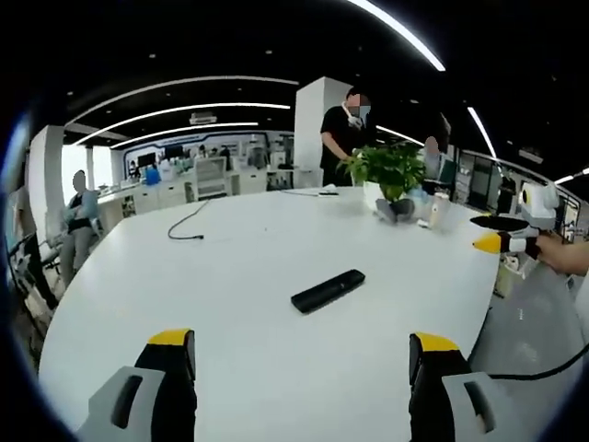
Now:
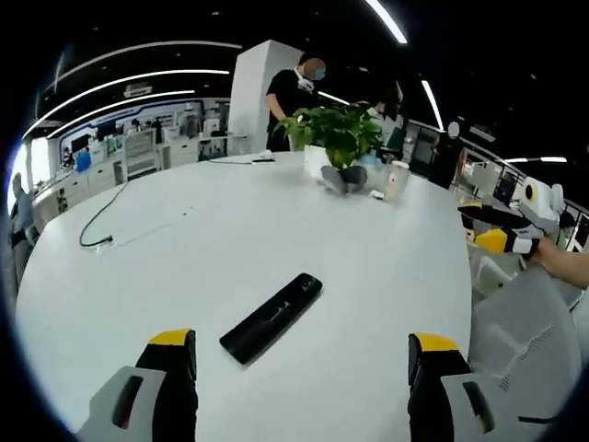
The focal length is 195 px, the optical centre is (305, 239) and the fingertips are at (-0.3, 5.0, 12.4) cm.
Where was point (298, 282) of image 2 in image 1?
[349, 274]
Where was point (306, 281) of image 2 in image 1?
[355, 275]
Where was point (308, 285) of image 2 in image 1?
[356, 278]
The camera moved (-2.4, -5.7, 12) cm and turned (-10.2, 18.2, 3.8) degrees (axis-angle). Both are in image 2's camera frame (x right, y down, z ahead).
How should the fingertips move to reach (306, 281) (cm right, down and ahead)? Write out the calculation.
In image 1: (355, 275)
Lens distortion: small
Corrected for the turn = (355, 275) rotated by (10.2, -18.2, -3.8) degrees = (293, 238)
Parallax in y = 238 - 281 = -43 px
Pixels from centre = 238 - 239 = -1 px
Depth = (focal length * move down - pixels from centre * move ahead) / parallax = (195 * (-5.7) - (-1) * 12) / (-43) = (-1111.5 - (-12)) / (-43) = -1099.5 / (-43) = 25.6 cm
Right of the camera = (x - centre x) * depth / focal length = (306 - 305) * 25.6 / 195 = 0.1 cm
Down from the camera = (y - centre y) * depth / focal length = (281 - 239) * 25.6 / 195 = 5.5 cm
Offset = (right, down, depth) - fingertips = (0.1, 5.5, 25.6) - (-0.3, 5.0, 12.4) = (0.4, 0.5, 13.2) cm
Between the fingers? no
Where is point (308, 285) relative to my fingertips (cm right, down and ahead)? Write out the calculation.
In image 1: (356, 278)
Lens distortion: small
Corrected for the turn = (356, 278) rotated by (10.2, -18.2, -3.8) degrees = (294, 241)
Parallax in y = 241 - 285 = -44 px
Pixels from centre = 241 - 239 = 2 px
Depth = (focal length * move down - pixels from centre * move ahead) / parallax = (195 * (-5.7) - 2 * 12) / (-44) = (-1111.5 - 24) / (-44) = -1135.5 / (-44) = 25.8 cm
Right of the camera ~ 0.5 cm
Down from the camera ~ 6.3 cm
Offset = (right, down, depth) - fingertips = (0.5, 6.3, 25.8) - (-0.3, 5.0, 12.4) = (0.8, 1.3, 13.4) cm
Between the fingers? no
